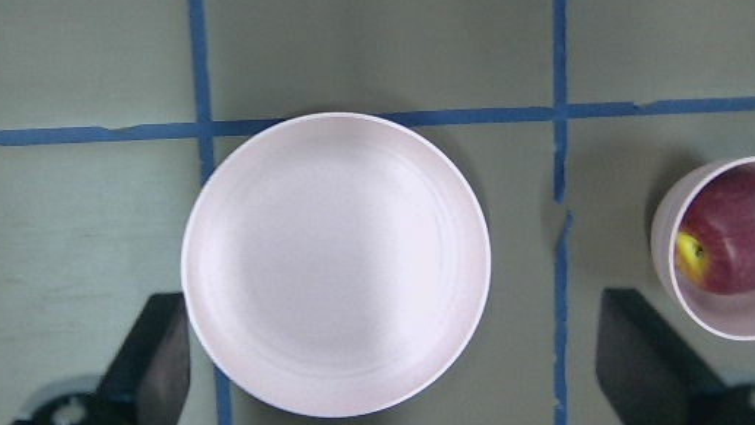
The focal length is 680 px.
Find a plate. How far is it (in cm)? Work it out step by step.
Position in the image: (338, 262)
Edges: (226, 374), (444, 156)
Apparent size = √((444 − 226)² + (374 − 156)²) = 308 px
Physical size ≈ 19.4 cm
Depth = focal length × physical size / apparent size = 680 × 19.4 / 308 = 42.8 cm
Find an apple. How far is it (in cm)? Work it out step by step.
Position in the image: (736, 234)
Edges: (736, 168), (736, 292)
Apparent size = 292 − 168 = 124 px
Physical size ≈ 8.1 cm
Depth = focal length × physical size / apparent size = 680 × 8.1 / 124 = 44.4 cm
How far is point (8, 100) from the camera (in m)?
0.420
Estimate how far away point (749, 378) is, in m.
0.514
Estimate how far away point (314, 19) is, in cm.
43.8
